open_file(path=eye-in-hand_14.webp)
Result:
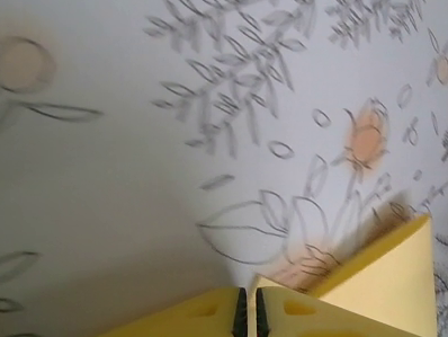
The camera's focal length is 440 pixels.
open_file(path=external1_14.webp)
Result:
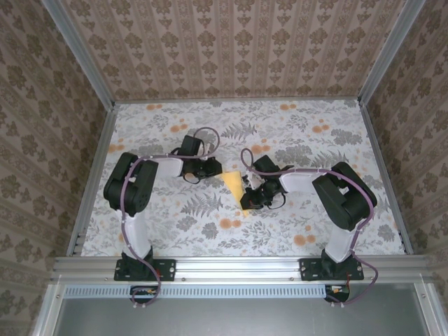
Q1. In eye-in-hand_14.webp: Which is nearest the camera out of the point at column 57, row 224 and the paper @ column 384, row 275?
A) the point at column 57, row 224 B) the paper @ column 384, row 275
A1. A

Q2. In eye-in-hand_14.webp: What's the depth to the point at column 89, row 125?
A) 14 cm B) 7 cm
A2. B

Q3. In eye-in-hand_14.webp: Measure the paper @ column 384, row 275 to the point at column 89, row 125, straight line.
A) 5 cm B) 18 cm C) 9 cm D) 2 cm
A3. C

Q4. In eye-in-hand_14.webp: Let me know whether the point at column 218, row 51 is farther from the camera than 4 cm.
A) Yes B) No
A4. A

